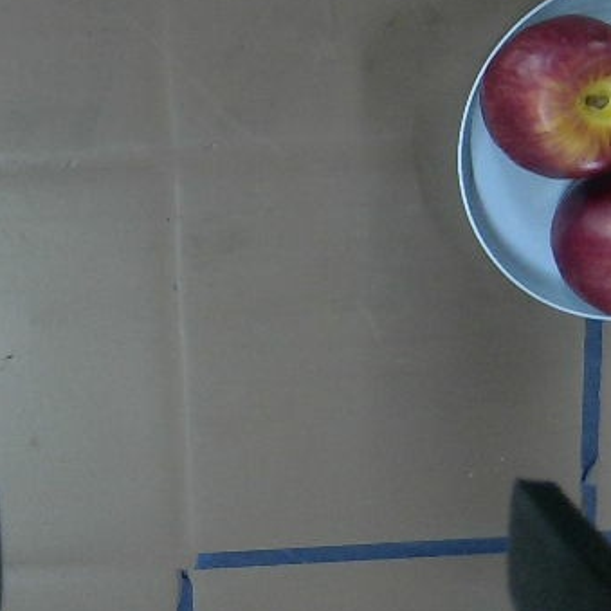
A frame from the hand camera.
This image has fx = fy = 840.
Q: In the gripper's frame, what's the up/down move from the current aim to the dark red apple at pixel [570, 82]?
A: up 9.1cm
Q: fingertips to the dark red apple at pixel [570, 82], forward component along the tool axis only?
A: 23.1cm
